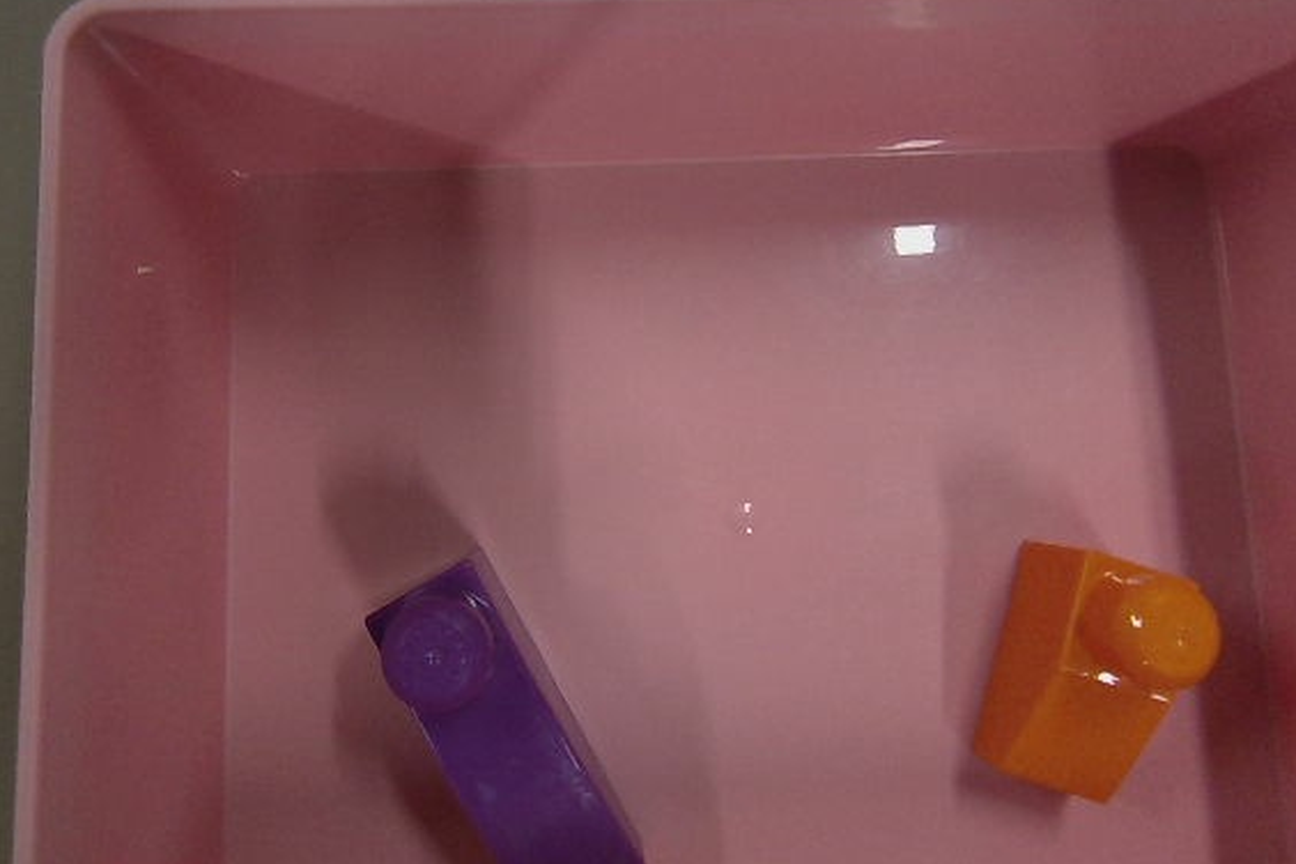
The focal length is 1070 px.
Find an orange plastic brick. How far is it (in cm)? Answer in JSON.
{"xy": [1092, 672], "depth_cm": 27.3}
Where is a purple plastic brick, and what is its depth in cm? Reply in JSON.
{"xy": [502, 727], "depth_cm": 27.0}
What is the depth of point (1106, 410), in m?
0.322
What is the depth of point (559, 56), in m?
0.261
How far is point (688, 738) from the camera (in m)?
0.307
